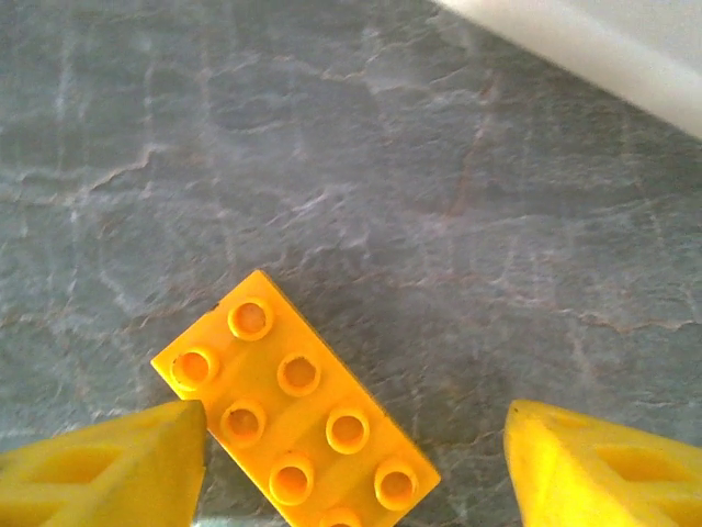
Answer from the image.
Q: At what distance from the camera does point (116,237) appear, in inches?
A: Somewhere near 4.1in.
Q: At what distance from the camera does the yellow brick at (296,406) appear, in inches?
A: Somewhere near 3.7in.
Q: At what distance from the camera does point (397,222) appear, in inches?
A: Somewhere near 4.3in.
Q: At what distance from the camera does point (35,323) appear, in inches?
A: Somewhere near 4.1in.
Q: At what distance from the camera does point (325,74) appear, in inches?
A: Somewhere near 4.3in.
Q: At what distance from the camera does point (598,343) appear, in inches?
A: Somewhere near 4.3in.
